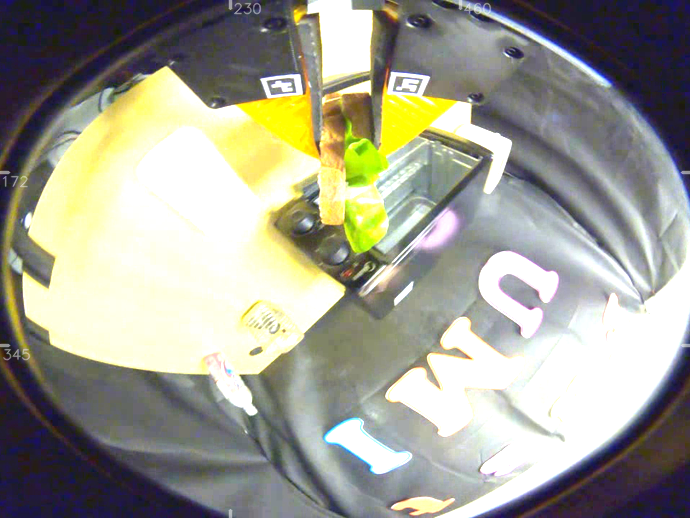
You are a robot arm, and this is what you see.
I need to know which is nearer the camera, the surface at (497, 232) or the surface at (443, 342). surface at (443, 342)
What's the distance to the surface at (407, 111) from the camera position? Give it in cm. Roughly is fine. 8
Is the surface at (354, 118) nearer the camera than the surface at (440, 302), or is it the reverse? surface at (354, 118)
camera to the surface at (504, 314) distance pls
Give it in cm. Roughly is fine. 63
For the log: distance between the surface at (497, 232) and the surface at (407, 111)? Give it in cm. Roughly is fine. 89
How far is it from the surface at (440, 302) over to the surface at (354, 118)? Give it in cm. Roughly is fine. 73
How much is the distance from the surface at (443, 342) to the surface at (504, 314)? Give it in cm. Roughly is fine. 24
